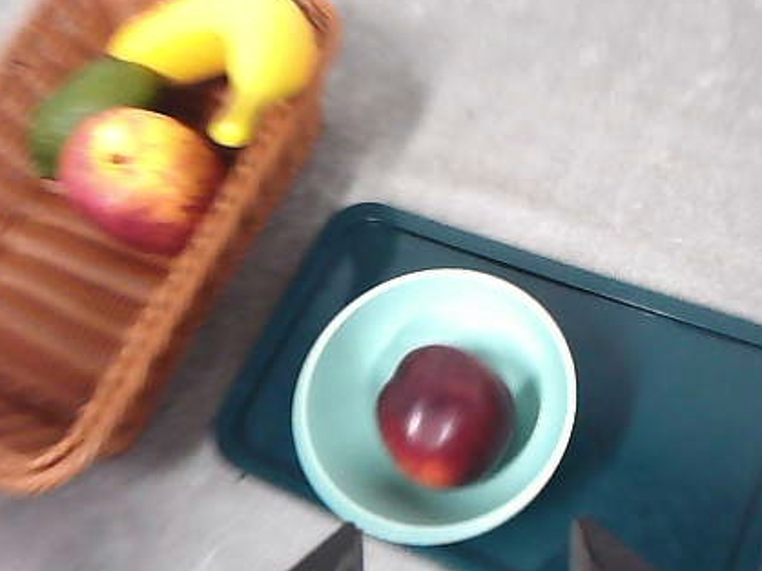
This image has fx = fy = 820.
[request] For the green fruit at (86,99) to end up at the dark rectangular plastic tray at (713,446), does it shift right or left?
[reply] right
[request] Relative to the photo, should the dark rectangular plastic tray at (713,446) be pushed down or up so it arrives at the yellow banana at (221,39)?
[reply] up
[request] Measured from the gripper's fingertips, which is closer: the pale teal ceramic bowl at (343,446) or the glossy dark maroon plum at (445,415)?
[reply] glossy dark maroon plum
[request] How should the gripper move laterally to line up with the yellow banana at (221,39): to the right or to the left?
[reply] left
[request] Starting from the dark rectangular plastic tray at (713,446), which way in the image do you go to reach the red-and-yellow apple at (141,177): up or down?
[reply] up
